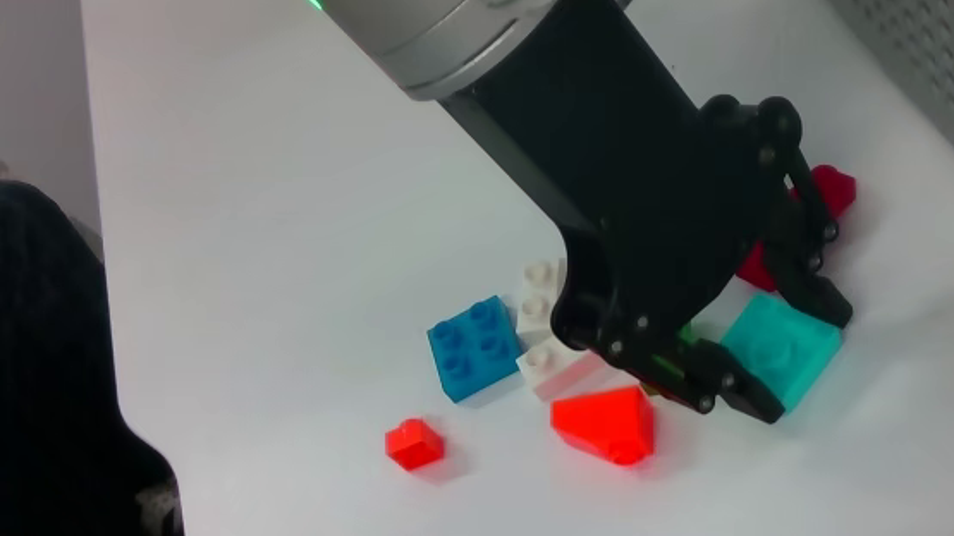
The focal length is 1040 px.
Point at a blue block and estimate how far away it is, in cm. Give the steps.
Pixel: (475, 347)
Endpoints: (436, 369), (513, 329)
Span in pixels = √((513 − 436)² + (369 − 329)²) = 87 px
Actual span ≈ 3.2 cm
Depth = focal length × actual span ÷ span in pixels = 1040 × 3.2 ÷ 87 = 38.3 cm
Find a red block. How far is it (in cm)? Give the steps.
Pixel: (609, 425)
Endpoints: (554, 426), (652, 426)
Span in pixels = 652 − 554 = 98 px
Actual span ≈ 3.3 cm
Depth = focal length × actual span ÷ span in pixels = 1040 × 3.3 ÷ 98 = 35.0 cm
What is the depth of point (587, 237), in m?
0.257
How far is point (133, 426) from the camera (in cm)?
45.5
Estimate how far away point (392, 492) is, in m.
0.381
